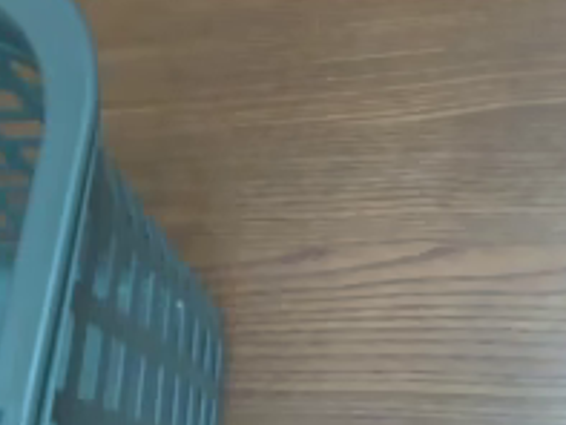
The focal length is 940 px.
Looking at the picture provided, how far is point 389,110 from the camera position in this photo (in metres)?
0.567

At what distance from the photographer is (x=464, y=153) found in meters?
0.544

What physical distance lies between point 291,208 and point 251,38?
0.412 ft

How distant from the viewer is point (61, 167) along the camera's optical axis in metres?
0.274

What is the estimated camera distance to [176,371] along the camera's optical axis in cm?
42.9

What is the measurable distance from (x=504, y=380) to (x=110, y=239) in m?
0.248

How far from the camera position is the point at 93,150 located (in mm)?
281

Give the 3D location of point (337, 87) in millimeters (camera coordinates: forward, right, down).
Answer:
(583, 35, -79)

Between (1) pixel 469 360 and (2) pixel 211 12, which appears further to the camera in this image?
(2) pixel 211 12

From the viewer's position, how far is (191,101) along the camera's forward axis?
0.609 metres

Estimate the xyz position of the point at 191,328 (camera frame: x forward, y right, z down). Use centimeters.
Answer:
(45.8, -4.4, 5.6)

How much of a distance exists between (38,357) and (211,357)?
24.7 cm

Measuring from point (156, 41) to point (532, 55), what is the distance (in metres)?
0.250

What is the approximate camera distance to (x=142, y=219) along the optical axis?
15.00 inches

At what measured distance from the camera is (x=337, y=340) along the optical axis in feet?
1.725

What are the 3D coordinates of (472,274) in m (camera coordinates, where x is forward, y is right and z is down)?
(0.518, 0.106, 0.034)

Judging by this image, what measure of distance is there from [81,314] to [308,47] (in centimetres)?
33.0

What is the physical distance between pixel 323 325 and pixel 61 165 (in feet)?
0.927

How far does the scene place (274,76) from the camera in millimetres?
599
